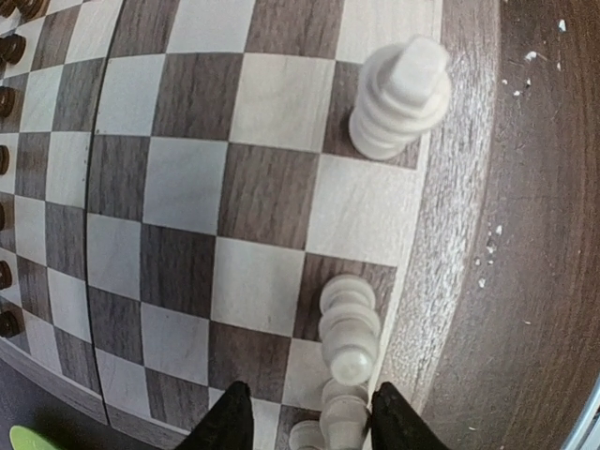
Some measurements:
Question: Estimate depth: point x=233, y=414. (Unit: cm) Answer in JSON.
Answer: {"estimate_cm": 7.5}

Question: distance point x=264, y=139 and point x=300, y=384
(Unit: cm) Answer in JSON.
Answer: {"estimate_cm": 8.6}

Question: Work out how far point x=452, y=36 is from the camera's viewpoint. (Unit: cm) Answer in JSON.
Answer: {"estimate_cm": 8.3}

Question: what is distance of point x=116, y=297 to the camera
(Unit: cm) Answer in JSON.
Answer: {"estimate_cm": 10.9}

